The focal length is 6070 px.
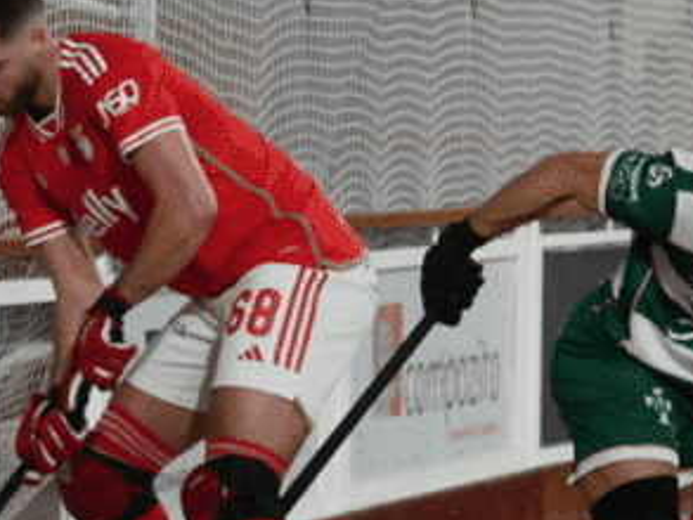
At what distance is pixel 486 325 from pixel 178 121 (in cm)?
822

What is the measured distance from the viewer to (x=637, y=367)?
38.4 feet

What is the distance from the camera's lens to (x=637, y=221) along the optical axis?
1123 centimetres

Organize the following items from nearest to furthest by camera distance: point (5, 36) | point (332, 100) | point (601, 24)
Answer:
point (5, 36)
point (332, 100)
point (601, 24)

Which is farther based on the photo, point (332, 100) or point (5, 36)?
point (332, 100)

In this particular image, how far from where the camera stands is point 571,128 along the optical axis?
68.8 feet

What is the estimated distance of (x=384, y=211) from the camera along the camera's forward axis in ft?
60.9

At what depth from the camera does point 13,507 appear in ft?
48.4

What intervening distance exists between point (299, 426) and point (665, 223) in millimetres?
1013

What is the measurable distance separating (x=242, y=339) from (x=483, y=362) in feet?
25.8

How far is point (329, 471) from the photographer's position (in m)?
17.5

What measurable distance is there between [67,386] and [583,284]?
939 cm

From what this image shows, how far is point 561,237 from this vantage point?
20.6 meters

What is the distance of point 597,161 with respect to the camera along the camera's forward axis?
1124 cm

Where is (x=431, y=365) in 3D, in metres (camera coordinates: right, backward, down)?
(0.26, -18.78, 0.33)

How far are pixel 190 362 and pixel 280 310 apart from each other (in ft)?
2.04

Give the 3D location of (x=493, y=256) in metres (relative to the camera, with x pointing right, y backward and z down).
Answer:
(0.47, -19.63, -0.01)

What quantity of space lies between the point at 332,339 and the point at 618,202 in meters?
0.94

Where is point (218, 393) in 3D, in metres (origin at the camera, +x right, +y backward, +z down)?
(-0.25, -11.85, 0.26)

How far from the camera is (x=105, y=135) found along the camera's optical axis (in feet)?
38.7

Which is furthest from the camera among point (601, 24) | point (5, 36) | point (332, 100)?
point (601, 24)

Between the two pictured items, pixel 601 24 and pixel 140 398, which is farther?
pixel 601 24
